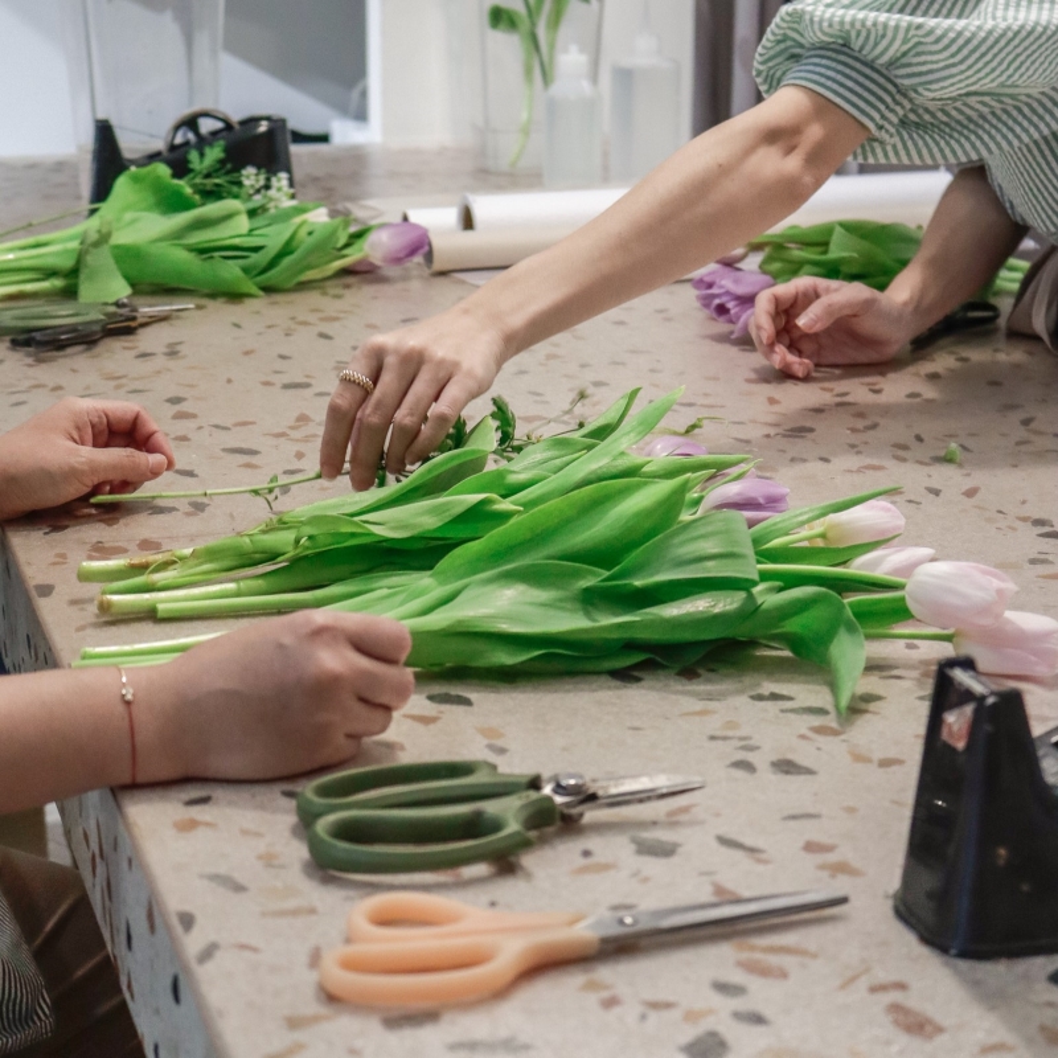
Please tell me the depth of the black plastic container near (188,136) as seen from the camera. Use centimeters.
Maybe 167.5 centimetres.
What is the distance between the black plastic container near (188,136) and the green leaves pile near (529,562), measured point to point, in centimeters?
It's about 87.4 centimetres.
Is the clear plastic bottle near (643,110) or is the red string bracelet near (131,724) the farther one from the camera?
The clear plastic bottle is further away.
